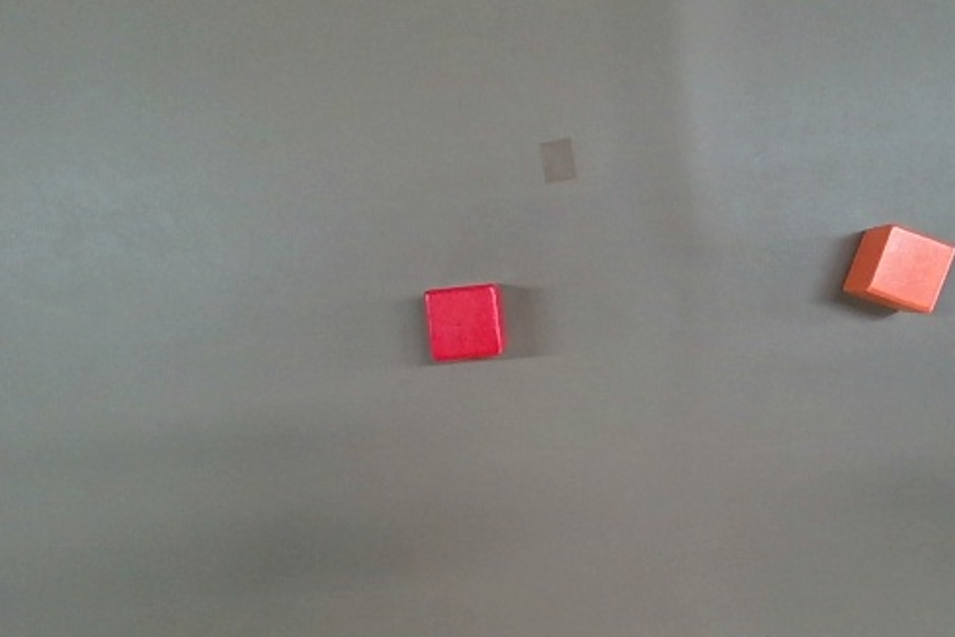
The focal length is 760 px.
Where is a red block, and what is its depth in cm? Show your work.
Position in the image: (463, 315)
Endpoints: (428, 326), (502, 319)
Span in the image = √((502 - 428)² + (326 - 319)²) = 74 px
True span ≈ 5.2 cm
Distance = focal length · true span / span in the image = 760 · 5.2 / 74 = 53.4 cm
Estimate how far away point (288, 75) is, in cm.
55.1
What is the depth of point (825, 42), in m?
0.548
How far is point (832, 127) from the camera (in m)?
0.556
